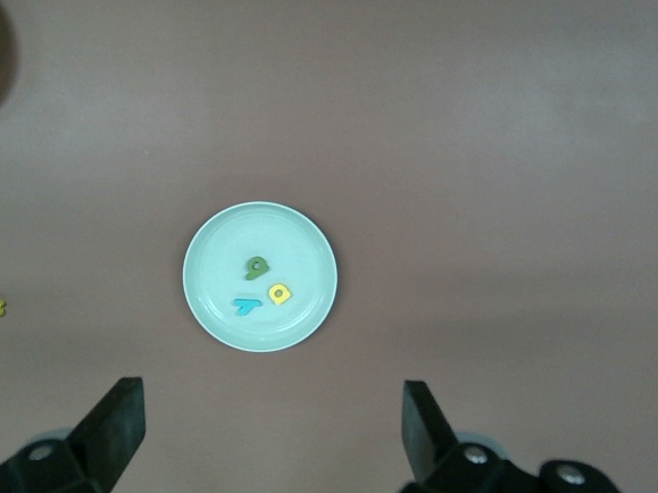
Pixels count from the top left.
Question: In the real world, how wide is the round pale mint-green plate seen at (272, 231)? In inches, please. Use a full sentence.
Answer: From the image, the width of the round pale mint-green plate seen at (272, 231) is estimated at 7.8 inches.

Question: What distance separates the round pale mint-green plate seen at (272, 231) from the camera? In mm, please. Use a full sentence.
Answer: Relative to the camera, the round pale mint-green plate seen at (272, 231) sits at a depth of 577 millimeters.

